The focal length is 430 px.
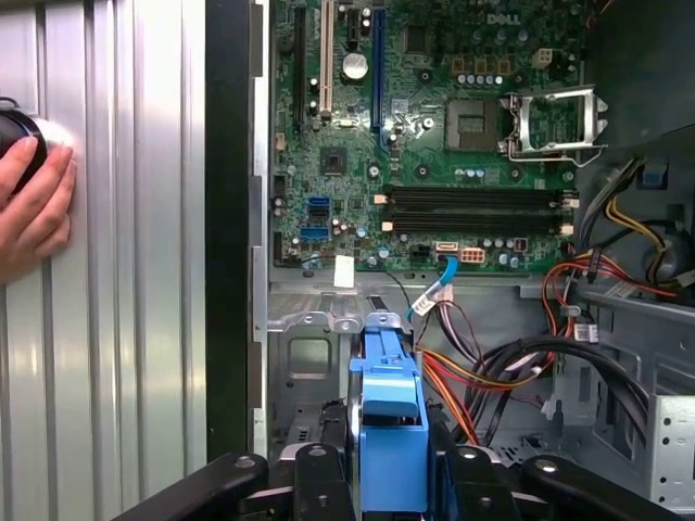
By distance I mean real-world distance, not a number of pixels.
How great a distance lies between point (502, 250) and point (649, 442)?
0.563ft

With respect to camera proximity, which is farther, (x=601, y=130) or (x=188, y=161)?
(x=188, y=161)

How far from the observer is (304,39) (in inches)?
13.20

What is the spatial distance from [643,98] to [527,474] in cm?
28.5

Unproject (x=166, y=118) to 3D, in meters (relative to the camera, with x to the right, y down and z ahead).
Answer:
(-0.151, -0.123, 0.355)

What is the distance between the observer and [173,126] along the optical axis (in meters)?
0.356

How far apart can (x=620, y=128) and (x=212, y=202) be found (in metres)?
0.291

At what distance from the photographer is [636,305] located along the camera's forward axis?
0.877 ft

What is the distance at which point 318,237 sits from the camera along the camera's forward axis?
1.128 ft

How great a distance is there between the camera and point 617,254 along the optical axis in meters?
0.363

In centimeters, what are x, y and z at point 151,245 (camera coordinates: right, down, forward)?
(-16.6, -1.7, 36.2)

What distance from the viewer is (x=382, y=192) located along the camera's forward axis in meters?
0.346

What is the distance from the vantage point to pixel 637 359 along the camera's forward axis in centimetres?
27.1

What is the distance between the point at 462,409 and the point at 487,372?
0.114 feet

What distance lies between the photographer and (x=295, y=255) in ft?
1.139

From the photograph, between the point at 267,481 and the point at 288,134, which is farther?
the point at 288,134

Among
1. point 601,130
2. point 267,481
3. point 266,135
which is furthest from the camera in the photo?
point 601,130
